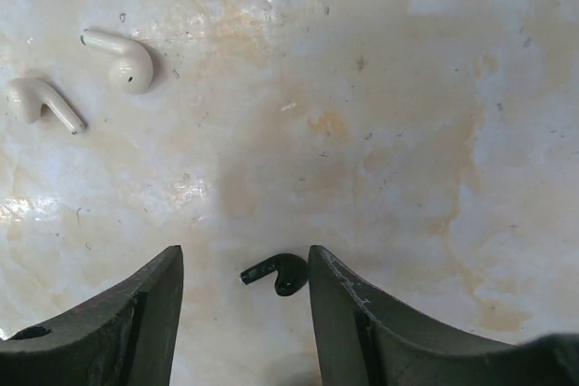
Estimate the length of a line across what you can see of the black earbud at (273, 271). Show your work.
True span ≈ 1.9 cm
Opposite edges: (267, 258), (286, 295)
Span in the image = sqrt((286 - 267)^2 + (295 - 258)^2) = 42 px
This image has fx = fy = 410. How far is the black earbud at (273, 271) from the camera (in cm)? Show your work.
Depth = focal length * true span / span in the image = 410 * 1.9 / 42 = 18.5 cm
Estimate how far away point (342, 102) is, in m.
0.15
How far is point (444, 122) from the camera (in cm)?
15.0
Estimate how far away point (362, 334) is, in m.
0.08
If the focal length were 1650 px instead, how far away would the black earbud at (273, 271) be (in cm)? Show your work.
Depth = focal length * true span / span in the image = 1650 * 1.9 / 42 = 74.6 cm
